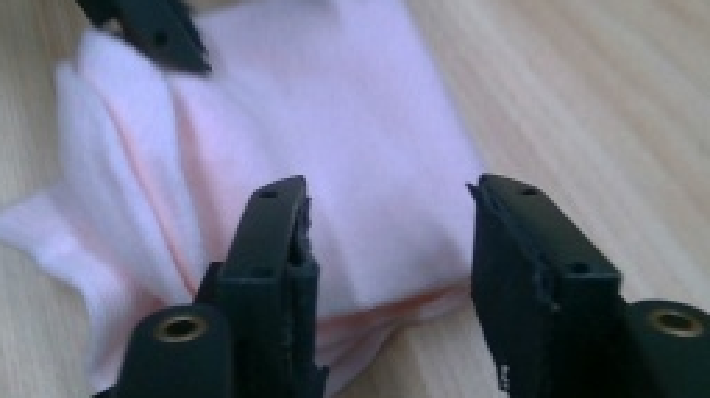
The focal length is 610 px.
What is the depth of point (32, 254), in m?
0.097
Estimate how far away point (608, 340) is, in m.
0.067
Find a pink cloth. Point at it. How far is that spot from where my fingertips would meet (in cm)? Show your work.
Where the fingertips would meet: pixel (389, 218), depth ≈ 11.2 cm
Pink cloth: pixel (318, 107), depth ≈ 11.8 cm
Forward = object depth − fingertip depth = 11.8 − 11.2 = 0.6 cm
Right of the fingertips ≈ -1.3 cm
Down from the fingertips ≈ -2.1 cm
Straight-line distance = √(forward² + right² + down²) = √(0.6² + (-1.3)² + (-2.1)²) = 2.5 cm
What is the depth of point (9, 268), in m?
0.127
